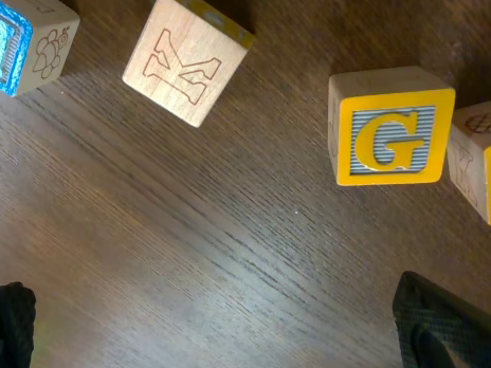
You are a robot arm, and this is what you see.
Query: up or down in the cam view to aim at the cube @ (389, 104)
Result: Up from the camera's view.
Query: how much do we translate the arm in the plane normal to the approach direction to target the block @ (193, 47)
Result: Adjust 0.003 m left and 0.062 m up.
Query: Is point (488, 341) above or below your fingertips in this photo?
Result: In the photo, point (488, 341) is below the fingertips.
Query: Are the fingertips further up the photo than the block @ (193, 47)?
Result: No.
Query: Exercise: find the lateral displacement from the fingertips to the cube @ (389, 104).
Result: Estimate: 0.056 m right.
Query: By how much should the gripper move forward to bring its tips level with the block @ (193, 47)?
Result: Approximately 0.041 m.
